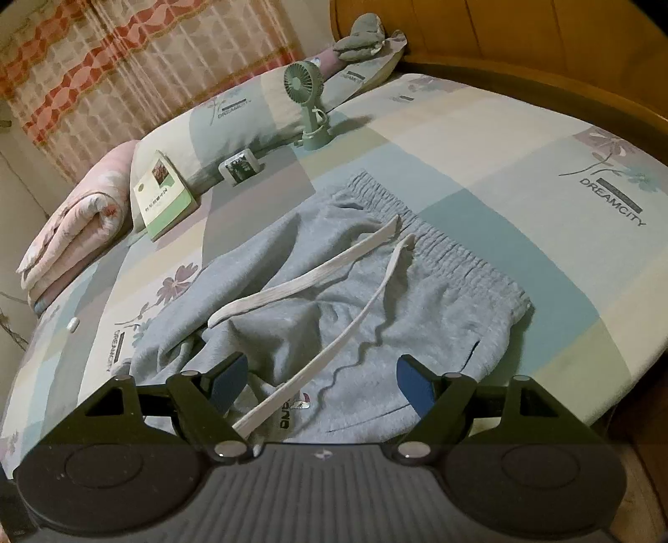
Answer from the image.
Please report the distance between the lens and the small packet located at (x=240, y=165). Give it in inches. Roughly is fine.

26 inches

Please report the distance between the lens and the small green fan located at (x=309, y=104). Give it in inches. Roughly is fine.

23 inches

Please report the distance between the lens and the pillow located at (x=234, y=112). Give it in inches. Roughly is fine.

29 inches

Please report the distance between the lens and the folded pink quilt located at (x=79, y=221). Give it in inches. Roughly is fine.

33 inches

